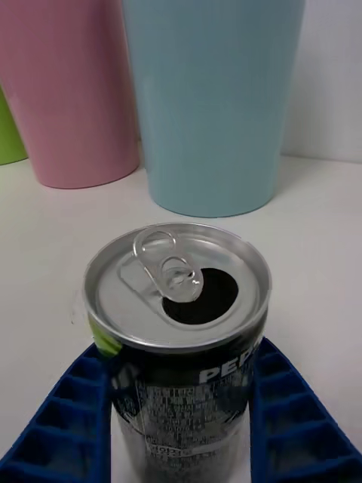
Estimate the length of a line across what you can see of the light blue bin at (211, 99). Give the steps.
True size ≈ 13.7 cm
Edges: (137, 108), (285, 108)
Size in pixels = 285 - 137 = 148 px
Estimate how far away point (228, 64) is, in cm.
22.3
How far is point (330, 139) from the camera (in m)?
0.40
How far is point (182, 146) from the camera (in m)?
0.27
